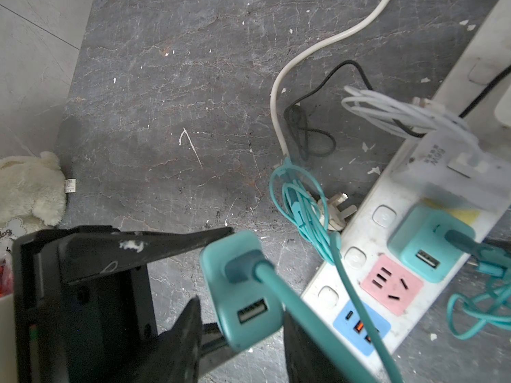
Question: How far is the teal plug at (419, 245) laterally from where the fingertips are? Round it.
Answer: 4 in right to line up with the teal plug at (419, 245).

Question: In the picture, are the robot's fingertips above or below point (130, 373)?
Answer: The robot's fingertips appear above point (130, 373) in the picture.

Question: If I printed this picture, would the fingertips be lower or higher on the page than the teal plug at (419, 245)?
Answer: In the picture, the fingertips appear lower than the teal plug at (419, 245).

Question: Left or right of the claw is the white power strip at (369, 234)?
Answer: I'm going with right.

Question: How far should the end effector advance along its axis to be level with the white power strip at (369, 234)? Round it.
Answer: Roughly 4 in ahead of the tips.

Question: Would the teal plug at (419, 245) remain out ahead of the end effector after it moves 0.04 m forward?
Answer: Yep.

